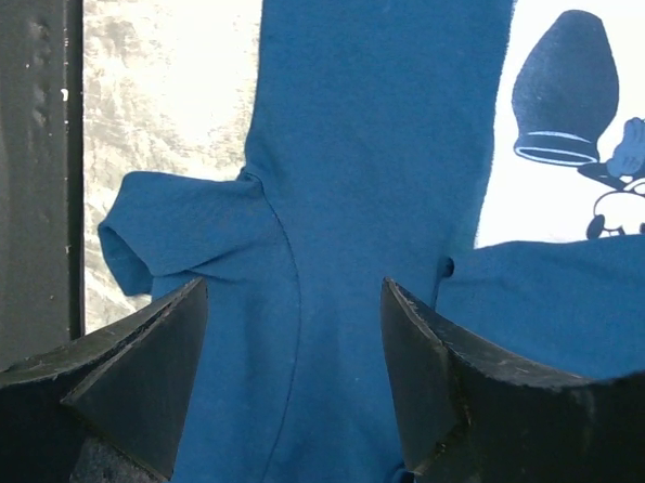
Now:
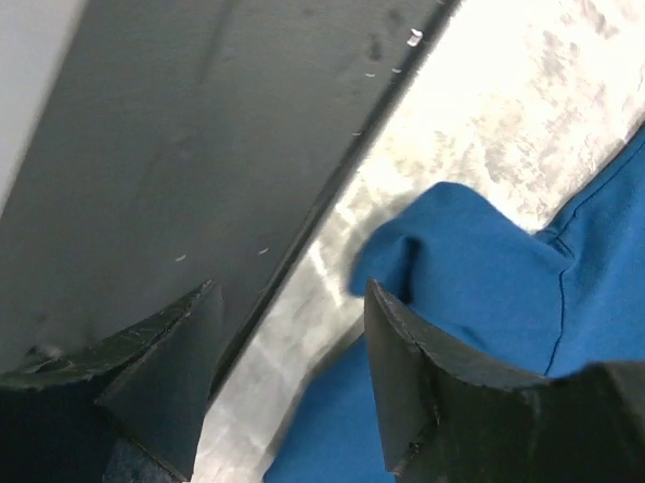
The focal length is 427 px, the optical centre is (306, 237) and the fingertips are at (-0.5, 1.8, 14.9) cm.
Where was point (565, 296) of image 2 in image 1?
[275, 209]
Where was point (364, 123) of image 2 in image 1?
[67, 169]
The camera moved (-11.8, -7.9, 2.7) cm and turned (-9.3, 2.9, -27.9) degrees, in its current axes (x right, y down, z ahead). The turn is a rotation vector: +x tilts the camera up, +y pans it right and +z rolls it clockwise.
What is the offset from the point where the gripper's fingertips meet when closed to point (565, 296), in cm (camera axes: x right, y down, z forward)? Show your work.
Match in image 1: (275, 209)
Lens distortion: small
Corrected for the turn = (275, 209) rotated by (9.3, -2.9, 27.9) degrees = (287, 123)
Shift in x = 287 - 565 = -278 px
Pixels from centre = 287 - 306 = -19 px
Depth = (focal length * move right - pixels from centre * move ahead) / shift = (427 * (-11.8) - (-19) * 2.7) / (-278) = (-5038.6 - (-51.3)) / (-278) = -4987.3 / (-278) = 17.9 cm
Right of the camera = (x - centre x) * depth / focal length = (565 - 306) * 17.9 / 427 = 10.9 cm
Down from the camera = (y - centre y) * depth / focal length = (296 - 237) * 17.9 / 427 = 2.5 cm
From the fingertips = (right, down, depth) - fingertips = (10.9, 2.5, 17.9) - (-0.5, 1.8, 14.9) = (11.4, 0.7, 3.0) cm
If I closed now, would that point be between the fingertips? no
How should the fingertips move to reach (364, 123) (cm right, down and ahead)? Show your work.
Match in image 1: (67, 169)
Lens distortion: small
Corrected for the turn = (67, 169) rotated by (9.3, -2.9, 27.9) degrees = (106, -27)
Shift in x = 106 - 364 = -258 px
Pixels from centre = 106 - 306 = -200 px
Depth = (focal length * move right - pixels from centre * move ahead) / shift = (427 * (-11.8) - (-200) * 2.7) / (-258) = (-5038.6 - (-540)) / (-258) = -4498.6 / (-258) = 17.4 cm
Right of the camera = (x - centre x) * depth / focal length = (364 - 306) * 17.4 / 427 = 2.4 cm
Down from the camera = (y - centre y) * depth / focal length = (123 - 237) * 17.4 / 427 = -4.6 cm
From the fingertips = (right, down, depth) - fingertips = (2.4, -4.6, 17.4) - (-0.5, 1.8, 14.9) = (2.9, -6.4, 2.5) cm
If I closed now, would that point be between the fingertips? no
